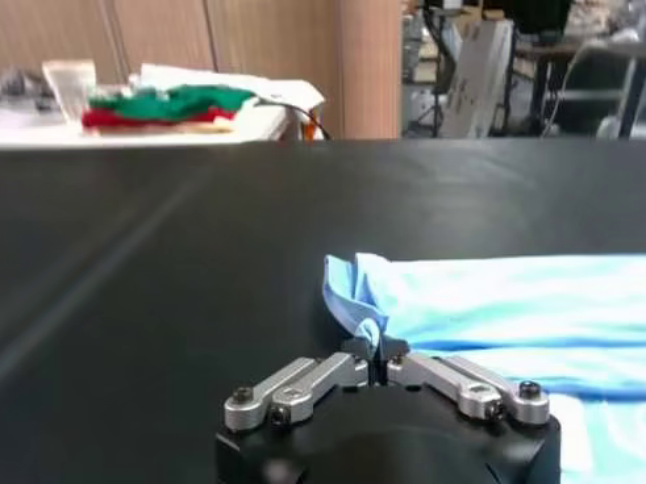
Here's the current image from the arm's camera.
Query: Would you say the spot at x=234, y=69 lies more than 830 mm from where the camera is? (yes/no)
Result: Yes.
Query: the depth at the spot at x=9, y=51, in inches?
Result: About 64.9 in.
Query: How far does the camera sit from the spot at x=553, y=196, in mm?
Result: About 429 mm.
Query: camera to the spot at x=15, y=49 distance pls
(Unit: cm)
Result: About 164.8 cm.
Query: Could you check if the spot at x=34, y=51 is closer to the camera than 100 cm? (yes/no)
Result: No.
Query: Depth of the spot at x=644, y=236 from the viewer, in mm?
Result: About 335 mm.
